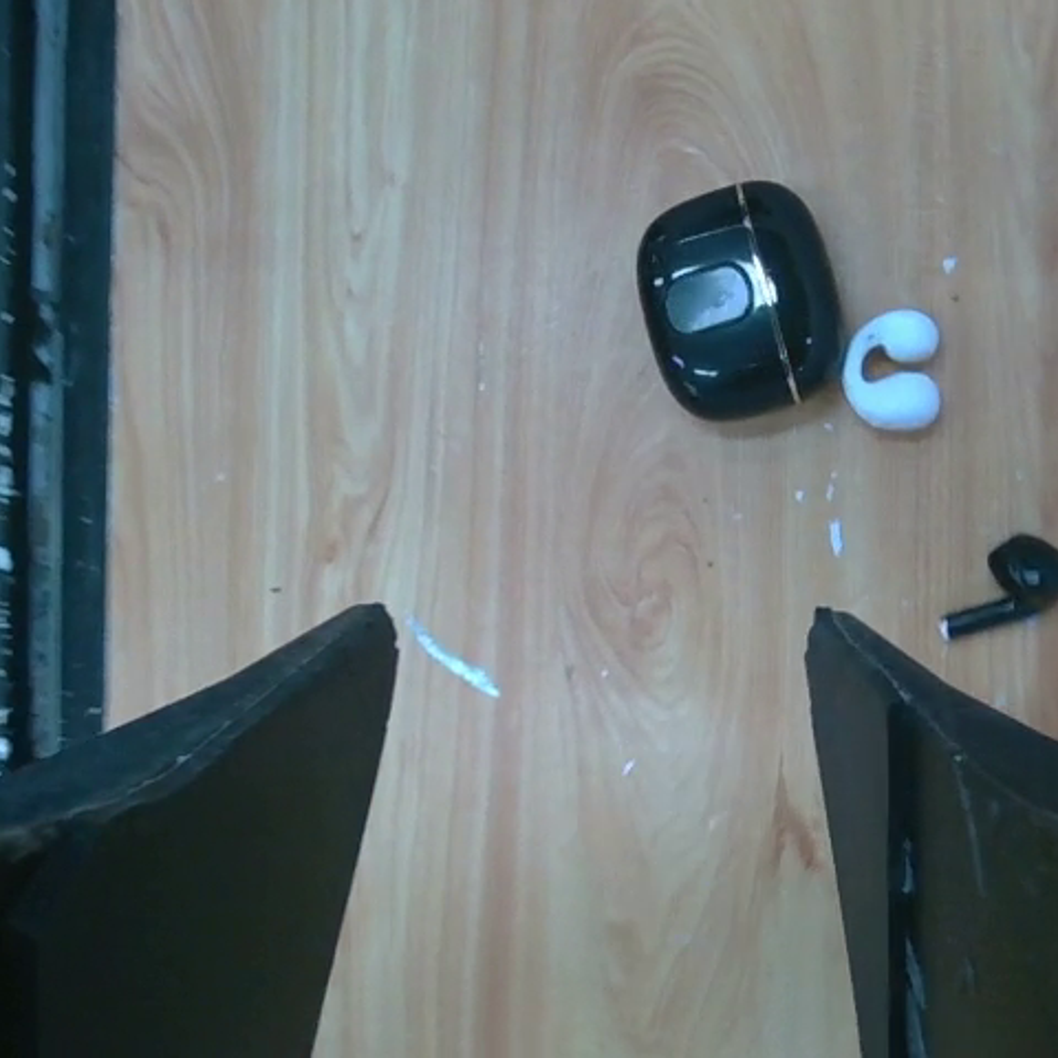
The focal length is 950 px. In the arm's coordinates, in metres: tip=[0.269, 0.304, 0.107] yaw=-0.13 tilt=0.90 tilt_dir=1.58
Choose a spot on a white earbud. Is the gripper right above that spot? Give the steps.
White earbud: pixel (895, 402)
Spot straight below the gripper: (674, 598)
Error right in the picture ~ 0.053 m
Error up in the picture ~ 0.046 m
Picture right, in the arm's axes = (cos(yaw), sin(yaw)) = (cos(-0.13), sin(-0.13)) = (0.992, -0.130)
Picture up, in the arm's axes = (-sin(yaw), cos(yaw)) = (0.130, 0.992)
Move = error right * picture right + error up * picture up = 0.053 * (0.992, -0.130) + 0.046 * (0.130, 0.992) = (0.059, 0.039) m
Target = tip + move = (0.269, 0.304) + (0.059, 0.039) = (0.328, 0.343) m
Distance to move = sqrt(0.059**2 + 0.039**2) = 0.071 m
Lined up (within 0.02 m)? 0.071 >= 0.02, so no
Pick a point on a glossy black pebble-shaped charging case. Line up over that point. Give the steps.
Glossy black pebble-shaped charging case: pixel (739, 296)
Spot straight below the gripper: (674, 598)
Error right in the picture ~ 0.018 m
Error up in the picture ~ 0.070 m
Picture right, in the arm's axes = (cos(yaw), sin(yaw)) = (cos(-0.13), sin(-0.13)) = (0.992, -0.130)
Picture up, in the arm's axes = (-sin(yaw), cos(yaw)) = (0.130, 0.992)
Move = error right * picture right + error up * picture up = 0.018 * (0.992, -0.130) + 0.070 * (0.130, 0.992) = (0.027, 0.067) m
Target = tip + move = (0.269, 0.304) + (0.027, 0.067) = (0.296, 0.371) m
Distance to move = sqrt(0.027**2 + 0.067**2) = 0.072 m
Lined up to begin with (within 0.02 m)? 0.072 >= 0.02, so no
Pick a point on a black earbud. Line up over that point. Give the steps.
Black earbud: pixel (1032, 571)
Spot straight below the gripper: (674, 598)
Error right in the picture ~ 0.084 m
Error up in the picture ~ 0.007 m
Picture right, in the arm's axes = (cos(yaw), sin(yaw)) = (cos(-0.13), sin(-0.13)) = (0.992, -0.130)
Picture up, in the arm's axes = (-sin(yaw), cos(yaw)) = (0.130, 0.992)
Move = error right * picture right + error up * picture up = 0.084 * (0.992, -0.130) + 0.007 * (0.130, 0.992) = (0.084, -0.004) m
Target = tip + move = (0.269, 0.304) + (0.084, -0.004) = (0.353, 0.300) m
Distance to move = sqrt(0.084**2 + (-0.004)**2) = 0.084 m
Lined up to begin with (within 0.02 m)? 0.084 >= 0.02, so no
